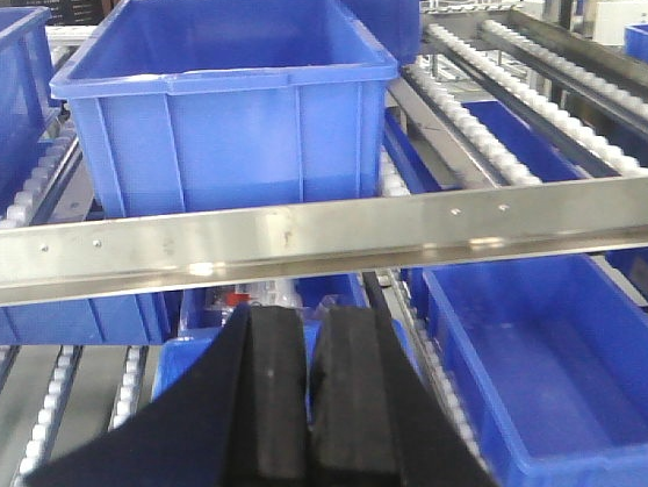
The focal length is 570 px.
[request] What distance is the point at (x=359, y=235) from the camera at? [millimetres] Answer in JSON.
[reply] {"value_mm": 662}
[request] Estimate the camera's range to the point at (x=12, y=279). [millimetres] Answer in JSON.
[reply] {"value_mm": 620}
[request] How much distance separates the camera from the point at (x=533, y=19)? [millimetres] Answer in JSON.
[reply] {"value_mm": 1523}
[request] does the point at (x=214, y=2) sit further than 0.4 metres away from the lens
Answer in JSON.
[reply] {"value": true}
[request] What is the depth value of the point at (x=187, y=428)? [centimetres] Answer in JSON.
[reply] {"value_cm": 7.7}
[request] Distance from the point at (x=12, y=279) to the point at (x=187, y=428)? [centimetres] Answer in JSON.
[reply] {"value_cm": 63.3}
